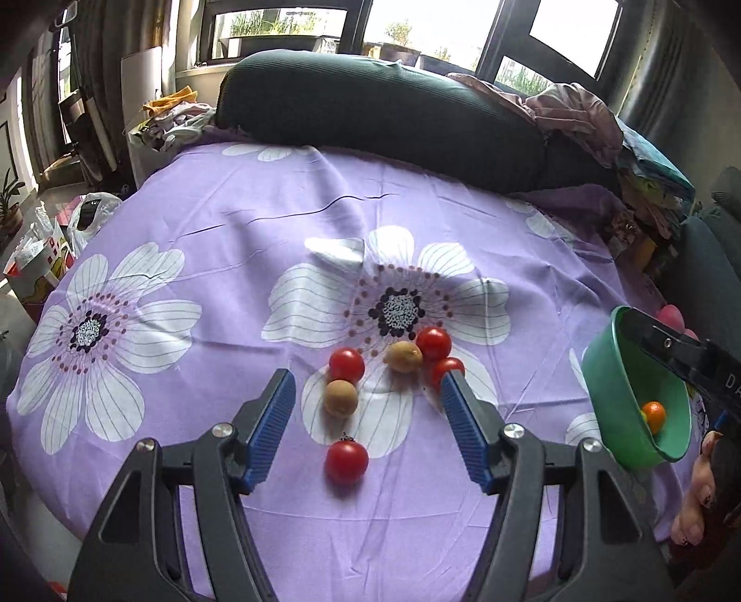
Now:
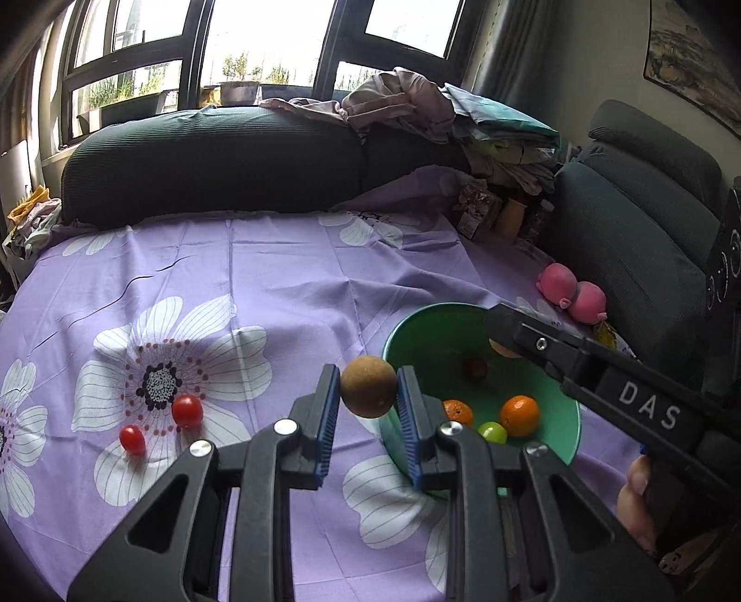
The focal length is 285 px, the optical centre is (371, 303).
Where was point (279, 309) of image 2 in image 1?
[500, 271]
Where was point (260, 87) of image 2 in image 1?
[422, 58]
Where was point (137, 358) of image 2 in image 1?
[375, 276]
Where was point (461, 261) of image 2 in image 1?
[613, 278]
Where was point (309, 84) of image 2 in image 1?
[472, 68]
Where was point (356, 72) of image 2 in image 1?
[517, 70]
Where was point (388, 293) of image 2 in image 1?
[575, 287]
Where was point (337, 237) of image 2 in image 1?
[524, 223]
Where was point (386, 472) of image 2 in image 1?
[594, 426]
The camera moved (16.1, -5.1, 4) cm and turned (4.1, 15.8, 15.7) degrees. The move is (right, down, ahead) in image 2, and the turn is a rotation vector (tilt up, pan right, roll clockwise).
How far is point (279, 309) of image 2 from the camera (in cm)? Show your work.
Match in image 1: (500, 271)
Lens distortion: too large to triangulate
Depth by eye ≈ 32.2 cm
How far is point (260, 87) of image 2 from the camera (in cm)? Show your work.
Match in image 1: (422, 58)
Lens distortion: too large to triangulate
Depth by eye ≈ 88.9 cm
